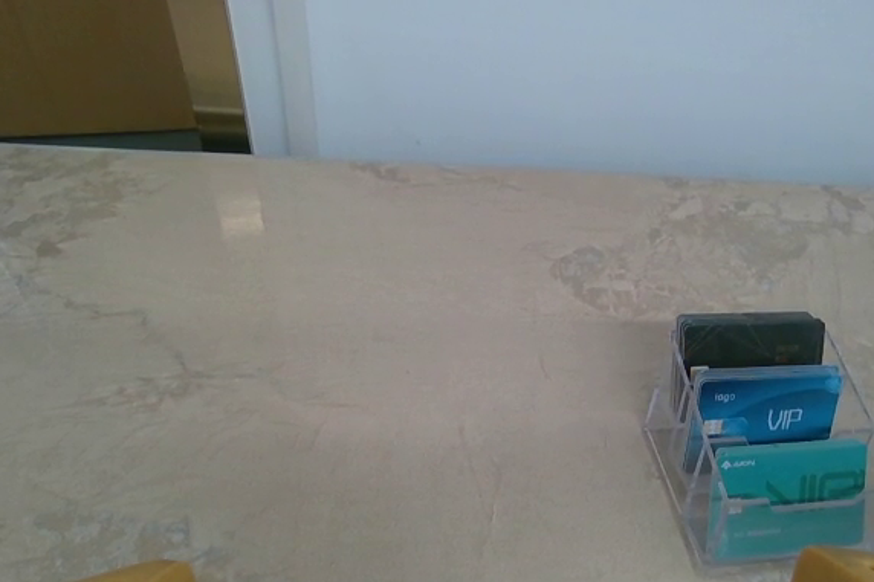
Prompt: Suppose the right side of the image were blacked out. Would the blue credit card at 783,402 be hidden?
Response: yes

Prompt: The blue credit card at 783,402 would vanish from the frame earliest under a pan in which direction, left or right?
Response: left

